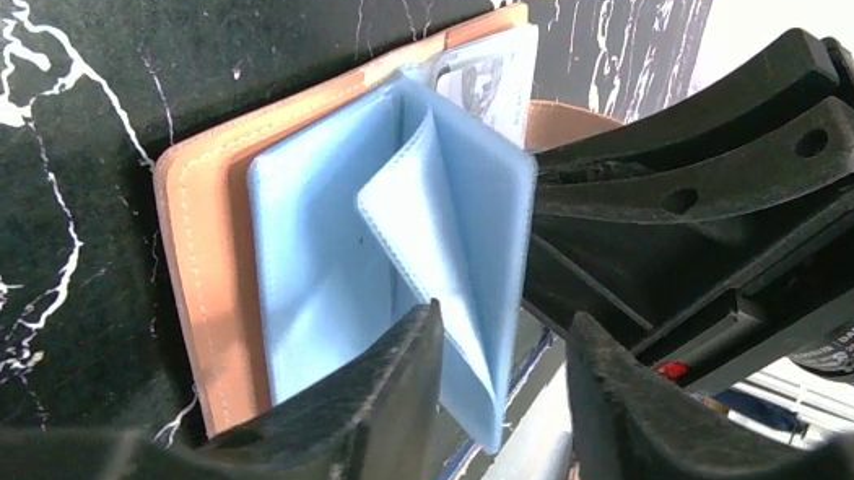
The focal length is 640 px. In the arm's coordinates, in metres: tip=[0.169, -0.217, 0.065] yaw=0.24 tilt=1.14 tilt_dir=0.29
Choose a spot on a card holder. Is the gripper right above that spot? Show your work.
Card holder: pixel (392, 207)
Where the gripper would land: (354, 265)
Offset right in the picture ≈ 0.003 m
Offset up in the picture ≈ 0.022 m
Picture right, in the arm's axes = (cos(yaw), sin(yaw)) = (cos(0.24), sin(0.24)) = (0.971, 0.238)
Picture up, in the arm's axes = (-sin(yaw), cos(yaw)) = (-0.238, 0.971)
Move = offset right * picture right + offset up * picture up = 0.003 * (0.971, 0.238) + 0.022 * (-0.238, 0.971) = (-0.002, 0.022) m
Goal = tip + move = (0.169, -0.217) + (-0.002, 0.022) = (0.167, -0.195) m
Length of the move = sqrt((-0.002)^2 + 0.022^2) = 0.022 m
Lined up (within 0.02 m)? 0.022 >= 0.02, so no
